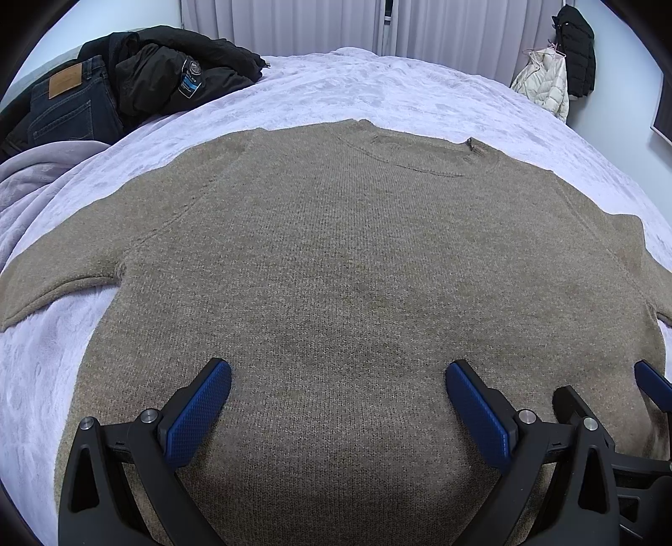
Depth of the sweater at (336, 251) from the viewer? ~5.1in.
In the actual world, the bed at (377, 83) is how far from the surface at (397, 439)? ~21.5in.
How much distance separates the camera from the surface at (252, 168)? ~7.1in.
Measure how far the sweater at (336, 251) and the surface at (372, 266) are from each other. ~0.8in.
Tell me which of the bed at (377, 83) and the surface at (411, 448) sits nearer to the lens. The surface at (411, 448).
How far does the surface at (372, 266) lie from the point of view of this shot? ~4.9in.
